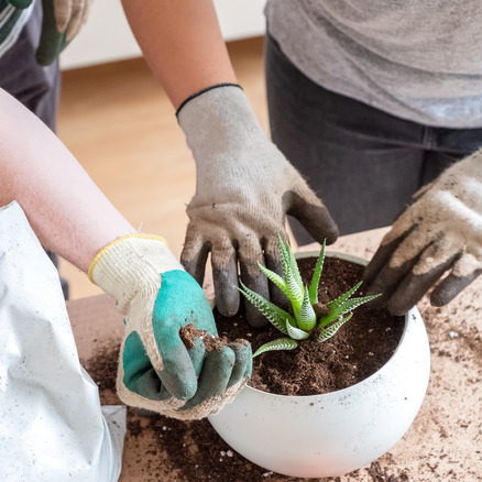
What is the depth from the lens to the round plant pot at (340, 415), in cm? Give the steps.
Edge pixels: (214, 430), (427, 331)
Real size across the line of sight ≈ 22.7 cm
Size in the image = √((427 - 214)² + (430 - 331)²) = 235 px
Focal length ≈ 660 px
Depth = focal length × real size / size in the image = 660 × 22.7 / 235 = 63.8 cm
